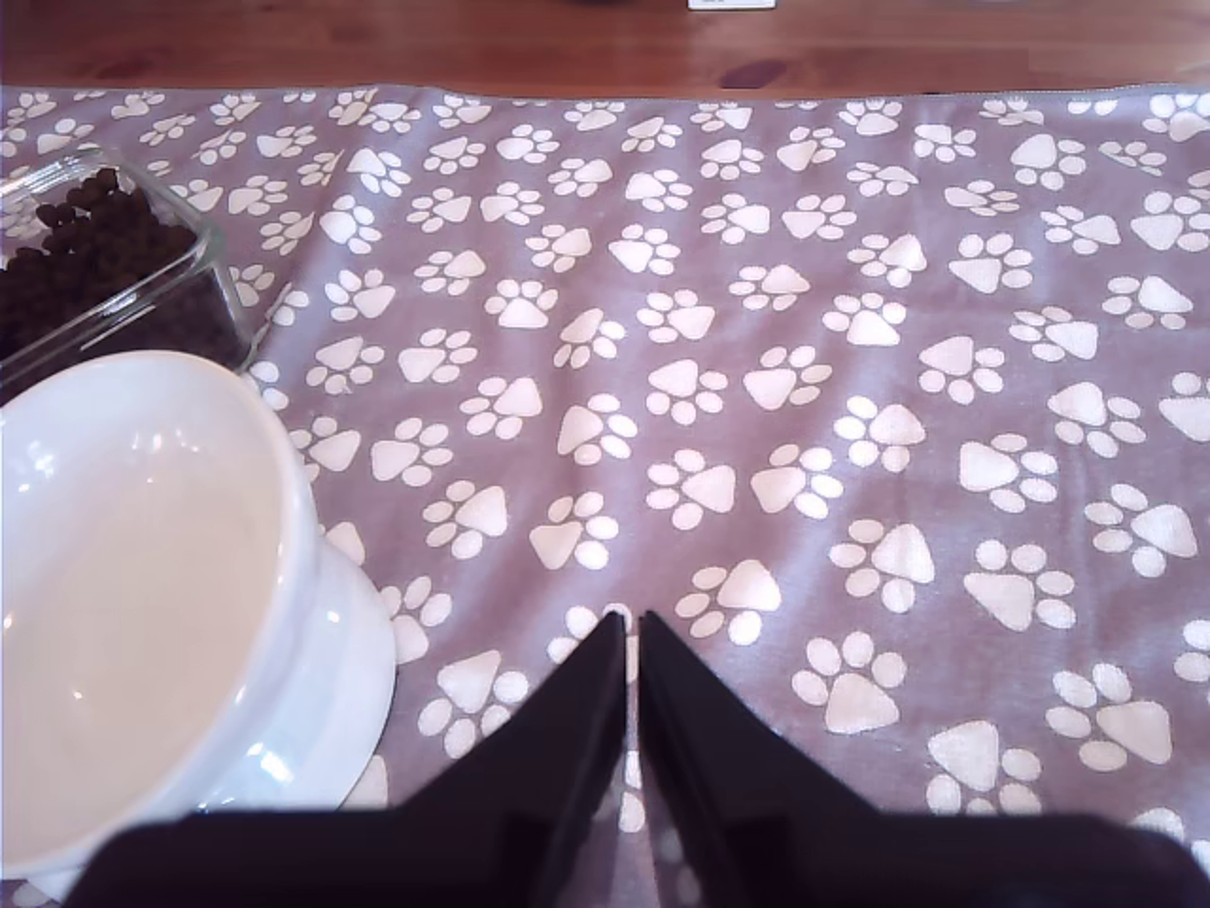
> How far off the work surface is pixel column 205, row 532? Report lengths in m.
It's 0.054 metres up.
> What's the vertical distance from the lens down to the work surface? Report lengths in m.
It's 0.237 metres up.
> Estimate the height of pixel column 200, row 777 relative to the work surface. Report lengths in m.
It's 0.061 metres up.
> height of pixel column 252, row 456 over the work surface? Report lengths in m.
It's 0.076 metres up.
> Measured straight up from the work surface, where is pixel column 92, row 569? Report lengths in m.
It's 0.043 metres up.
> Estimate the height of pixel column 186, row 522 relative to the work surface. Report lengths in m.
Its height is 0.053 metres.
